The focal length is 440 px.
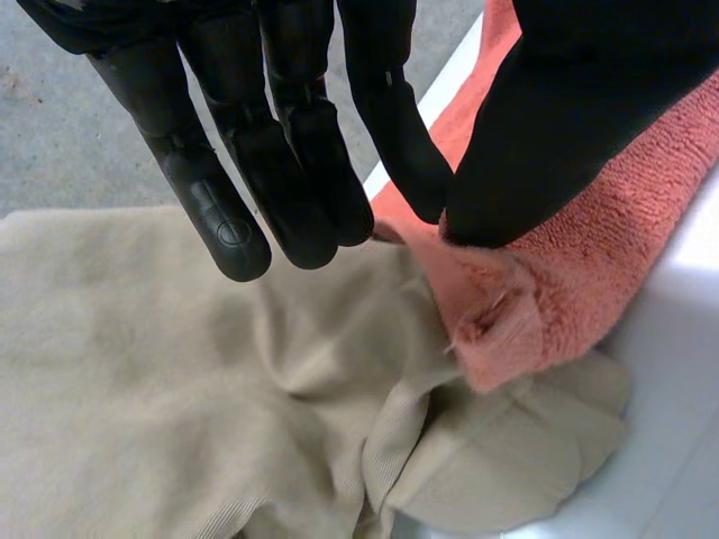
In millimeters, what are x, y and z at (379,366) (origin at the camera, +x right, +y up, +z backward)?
(7, -33, -157)

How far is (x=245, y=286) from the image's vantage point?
175 millimetres

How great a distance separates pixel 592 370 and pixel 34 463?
16.9cm

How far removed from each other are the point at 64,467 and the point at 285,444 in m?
0.07

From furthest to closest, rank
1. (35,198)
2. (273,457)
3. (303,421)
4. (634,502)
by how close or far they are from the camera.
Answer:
(35,198), (303,421), (273,457), (634,502)

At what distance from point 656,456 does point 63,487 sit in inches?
6.32

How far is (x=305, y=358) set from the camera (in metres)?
0.17

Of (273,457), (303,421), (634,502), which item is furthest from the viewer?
(303,421)

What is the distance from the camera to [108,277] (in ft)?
0.57

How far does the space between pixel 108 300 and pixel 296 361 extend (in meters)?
0.08

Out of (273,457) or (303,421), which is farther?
(303,421)

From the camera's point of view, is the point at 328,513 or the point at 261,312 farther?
the point at 261,312

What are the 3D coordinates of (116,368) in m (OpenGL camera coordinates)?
(-0.093, -0.037, -0.167)

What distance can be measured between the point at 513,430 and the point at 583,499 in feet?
0.08

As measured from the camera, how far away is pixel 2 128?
1.660 ft

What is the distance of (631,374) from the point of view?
0.420 feet

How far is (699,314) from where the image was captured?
0.407 ft

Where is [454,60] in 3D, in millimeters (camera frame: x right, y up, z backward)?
(131, 297, -611)

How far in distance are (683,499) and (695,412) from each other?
0.070ft

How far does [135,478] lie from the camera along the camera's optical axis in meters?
0.12

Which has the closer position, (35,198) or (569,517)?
(569,517)

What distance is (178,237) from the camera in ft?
0.59

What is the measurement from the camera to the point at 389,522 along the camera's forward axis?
13.8cm
